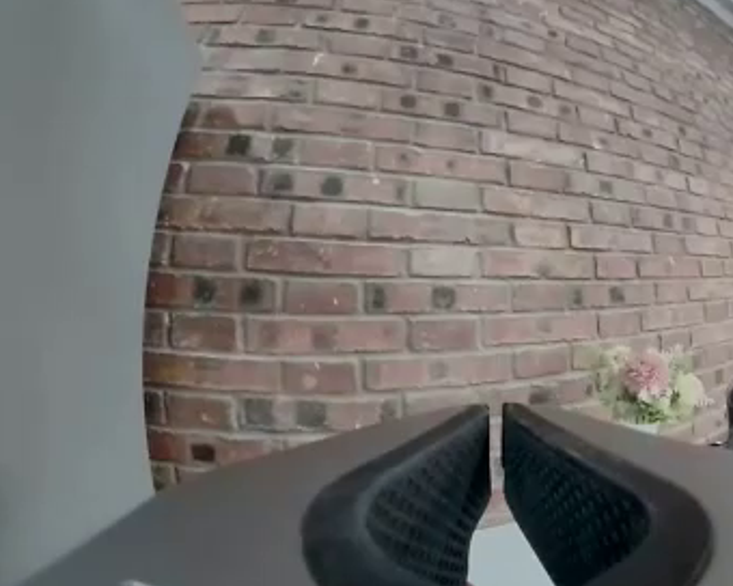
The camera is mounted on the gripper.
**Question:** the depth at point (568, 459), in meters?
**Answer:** 0.065

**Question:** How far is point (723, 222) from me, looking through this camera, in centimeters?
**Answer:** 55.9

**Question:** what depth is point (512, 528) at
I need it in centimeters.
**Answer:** 48.9

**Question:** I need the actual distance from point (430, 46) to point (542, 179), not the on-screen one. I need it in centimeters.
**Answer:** 37.7

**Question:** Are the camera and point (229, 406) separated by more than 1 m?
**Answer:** No.

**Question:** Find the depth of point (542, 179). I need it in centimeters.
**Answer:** 55.4

